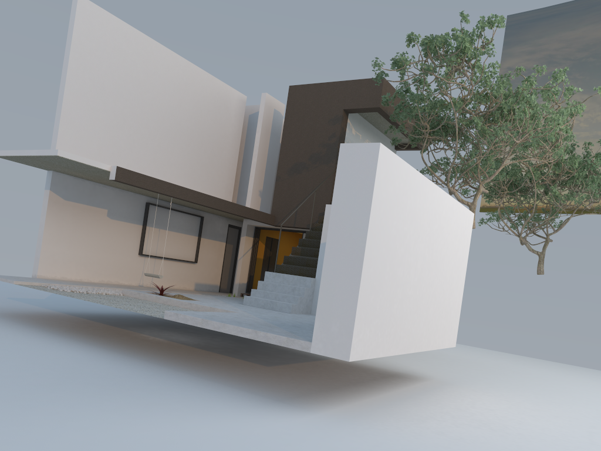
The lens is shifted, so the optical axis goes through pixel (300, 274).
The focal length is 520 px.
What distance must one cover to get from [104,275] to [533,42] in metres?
20.5

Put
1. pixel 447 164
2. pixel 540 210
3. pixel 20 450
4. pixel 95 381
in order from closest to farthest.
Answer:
pixel 20 450 < pixel 95 381 < pixel 447 164 < pixel 540 210

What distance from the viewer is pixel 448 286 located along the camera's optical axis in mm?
8263

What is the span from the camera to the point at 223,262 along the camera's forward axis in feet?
50.0

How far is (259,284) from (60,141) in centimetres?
497

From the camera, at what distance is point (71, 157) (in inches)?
347

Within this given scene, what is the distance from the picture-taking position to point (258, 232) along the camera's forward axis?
49.2 ft

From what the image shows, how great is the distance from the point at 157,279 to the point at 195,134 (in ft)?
12.9

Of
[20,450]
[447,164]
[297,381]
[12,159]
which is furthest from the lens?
[447,164]

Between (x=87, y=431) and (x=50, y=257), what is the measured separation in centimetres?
753

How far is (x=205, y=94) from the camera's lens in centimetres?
1377

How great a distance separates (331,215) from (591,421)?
16.6 ft

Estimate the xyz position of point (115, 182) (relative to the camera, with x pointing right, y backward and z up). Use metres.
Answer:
(-3.89, -10.91, 1.93)

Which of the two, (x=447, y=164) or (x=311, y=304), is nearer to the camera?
(x=311, y=304)

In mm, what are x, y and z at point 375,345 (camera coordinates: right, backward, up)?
(875, -6057, -830)

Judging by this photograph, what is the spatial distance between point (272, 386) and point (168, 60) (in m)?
9.32

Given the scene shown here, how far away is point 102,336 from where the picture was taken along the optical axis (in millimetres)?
8768

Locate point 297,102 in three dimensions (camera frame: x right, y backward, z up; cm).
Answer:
(-9, -1367, 454)

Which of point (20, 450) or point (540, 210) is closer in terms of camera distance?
point (20, 450)

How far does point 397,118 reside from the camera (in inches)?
473

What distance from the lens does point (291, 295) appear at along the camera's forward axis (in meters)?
10.1

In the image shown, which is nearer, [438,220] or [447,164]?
[438,220]

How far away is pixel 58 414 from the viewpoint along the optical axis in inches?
175
